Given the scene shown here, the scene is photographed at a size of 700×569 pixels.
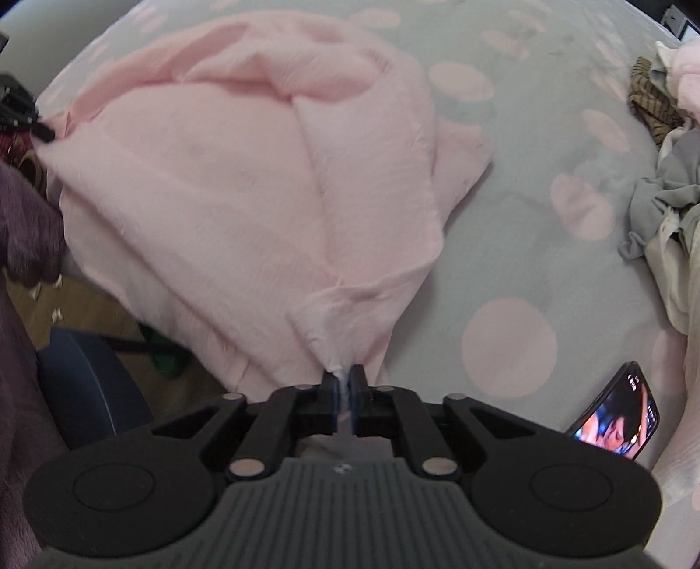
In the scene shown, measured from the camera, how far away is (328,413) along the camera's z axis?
0.296 ft

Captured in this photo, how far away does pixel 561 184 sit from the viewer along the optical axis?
222mm

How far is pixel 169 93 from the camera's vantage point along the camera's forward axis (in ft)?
0.818

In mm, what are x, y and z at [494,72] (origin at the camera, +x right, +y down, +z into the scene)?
(164, -243, 272)

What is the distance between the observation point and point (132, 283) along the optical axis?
0.232m

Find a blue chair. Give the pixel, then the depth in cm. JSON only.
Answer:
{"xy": [88, 394], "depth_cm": 20.1}

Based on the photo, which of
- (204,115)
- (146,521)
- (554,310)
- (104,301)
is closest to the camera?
(146,521)

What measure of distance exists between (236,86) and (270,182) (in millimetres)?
128

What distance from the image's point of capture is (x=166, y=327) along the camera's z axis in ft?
0.717

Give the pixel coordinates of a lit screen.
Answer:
(617, 420)

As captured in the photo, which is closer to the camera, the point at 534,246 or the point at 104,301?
the point at 534,246

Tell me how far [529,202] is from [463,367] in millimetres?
138

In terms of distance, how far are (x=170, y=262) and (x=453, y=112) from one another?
0.263 m

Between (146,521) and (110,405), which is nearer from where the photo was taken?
(146,521)

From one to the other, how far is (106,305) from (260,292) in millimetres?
830

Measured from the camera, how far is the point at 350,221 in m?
0.185

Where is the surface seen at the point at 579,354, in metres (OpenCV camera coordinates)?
(0.162, 0.042, 0.183)

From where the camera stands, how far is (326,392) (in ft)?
0.335

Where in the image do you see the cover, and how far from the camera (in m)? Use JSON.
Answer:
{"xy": [547, 219], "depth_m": 0.213}

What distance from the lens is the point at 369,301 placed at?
0.150 metres
